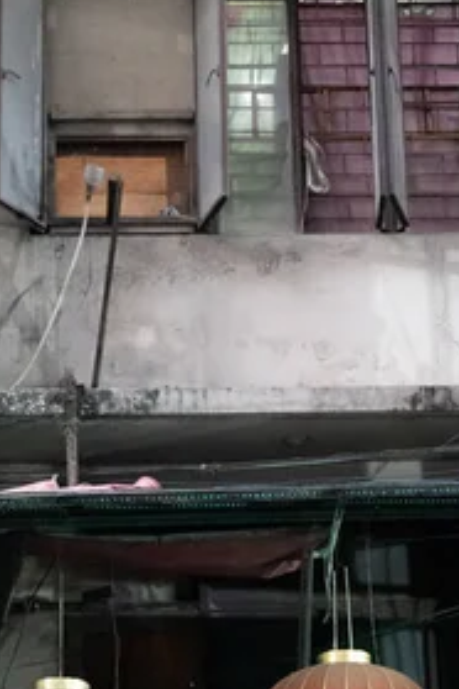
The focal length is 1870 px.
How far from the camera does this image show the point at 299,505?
9.06 meters

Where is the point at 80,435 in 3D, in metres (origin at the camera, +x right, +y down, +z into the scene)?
(-0.98, 0.60, 12.29)

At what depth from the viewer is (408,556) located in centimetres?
1297

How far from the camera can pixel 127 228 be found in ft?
42.1

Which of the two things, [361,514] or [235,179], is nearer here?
[361,514]

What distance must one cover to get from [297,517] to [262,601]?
3205mm

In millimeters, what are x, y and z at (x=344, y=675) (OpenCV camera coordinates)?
(502, 1445, 8098)

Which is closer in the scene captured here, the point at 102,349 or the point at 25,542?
the point at 25,542

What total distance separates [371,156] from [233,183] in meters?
1.00

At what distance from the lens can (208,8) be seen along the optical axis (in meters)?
13.1

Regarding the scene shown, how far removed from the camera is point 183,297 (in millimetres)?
12608

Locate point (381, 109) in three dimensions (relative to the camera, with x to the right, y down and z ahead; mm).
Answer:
(1025, -1577, 12742)

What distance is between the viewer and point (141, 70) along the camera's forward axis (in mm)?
13371

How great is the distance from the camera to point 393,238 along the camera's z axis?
12812 mm

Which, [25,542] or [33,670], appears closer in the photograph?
[25,542]

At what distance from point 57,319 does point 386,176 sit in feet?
7.82

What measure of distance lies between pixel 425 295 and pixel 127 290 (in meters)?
2.01

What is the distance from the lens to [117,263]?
12654 millimetres

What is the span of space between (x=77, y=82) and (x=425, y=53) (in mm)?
2499

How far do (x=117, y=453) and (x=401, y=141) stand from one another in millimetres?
2842

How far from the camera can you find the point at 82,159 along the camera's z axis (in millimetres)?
13205
